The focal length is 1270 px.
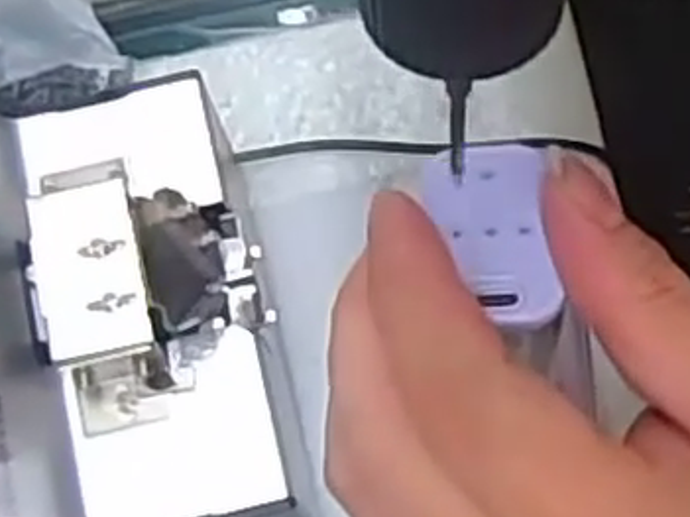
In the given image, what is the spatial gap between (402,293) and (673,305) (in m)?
0.05

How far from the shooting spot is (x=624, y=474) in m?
0.22

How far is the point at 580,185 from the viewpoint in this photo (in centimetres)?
24.5

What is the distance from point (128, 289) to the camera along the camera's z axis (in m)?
0.32

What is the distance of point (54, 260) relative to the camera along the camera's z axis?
1.043 feet

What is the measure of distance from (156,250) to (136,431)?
50 millimetres

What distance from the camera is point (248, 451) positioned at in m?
0.33

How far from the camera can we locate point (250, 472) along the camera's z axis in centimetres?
32.3

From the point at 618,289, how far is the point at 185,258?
0.467ft

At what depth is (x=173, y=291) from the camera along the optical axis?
0.34 metres

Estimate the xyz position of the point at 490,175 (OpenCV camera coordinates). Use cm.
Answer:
(3.0, -1.7, 26.0)

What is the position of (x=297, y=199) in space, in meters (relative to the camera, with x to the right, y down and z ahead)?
(-0.015, -0.019, 0.425)

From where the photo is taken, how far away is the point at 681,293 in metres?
0.24

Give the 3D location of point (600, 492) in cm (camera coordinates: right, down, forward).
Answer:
(4.4, 4.0, 21.5)

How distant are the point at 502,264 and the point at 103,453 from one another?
12.9 cm

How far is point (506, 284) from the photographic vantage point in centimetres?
25.1

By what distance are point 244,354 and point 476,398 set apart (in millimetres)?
122
